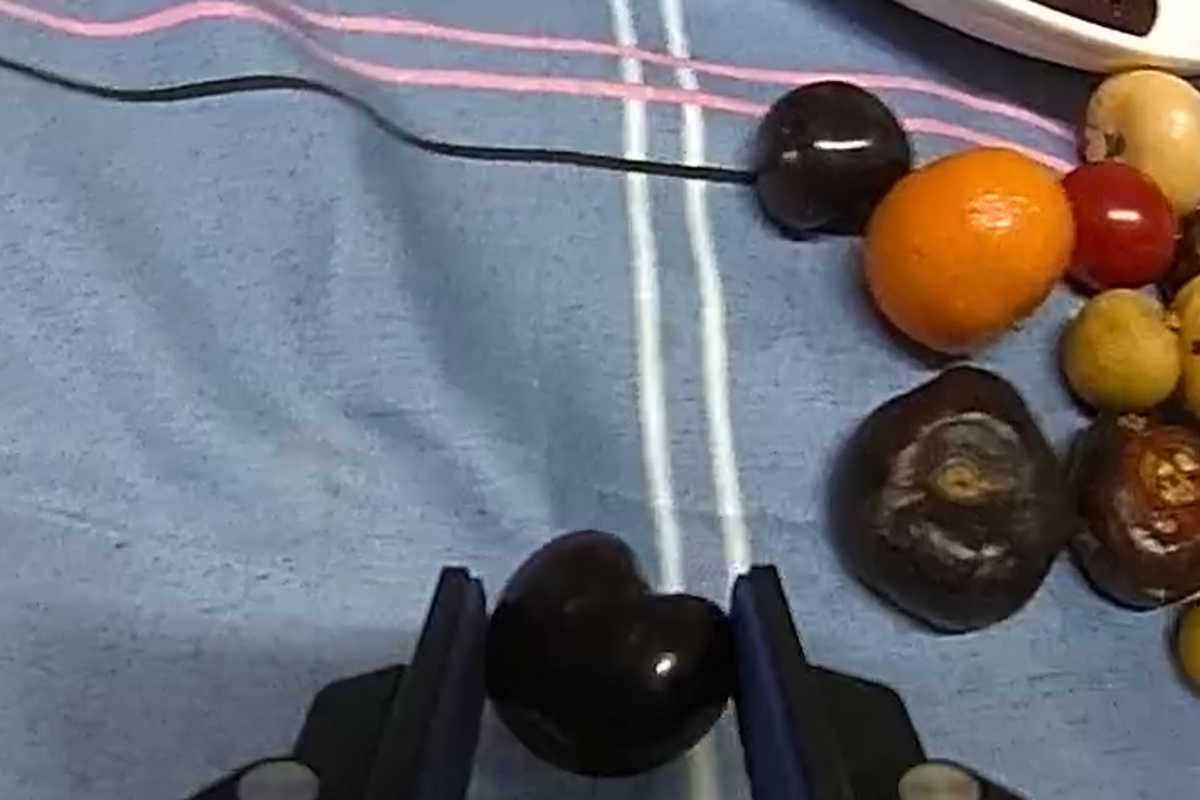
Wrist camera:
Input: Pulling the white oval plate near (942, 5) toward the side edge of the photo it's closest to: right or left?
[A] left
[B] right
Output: B
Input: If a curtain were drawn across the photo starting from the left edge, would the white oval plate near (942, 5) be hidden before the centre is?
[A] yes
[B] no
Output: B
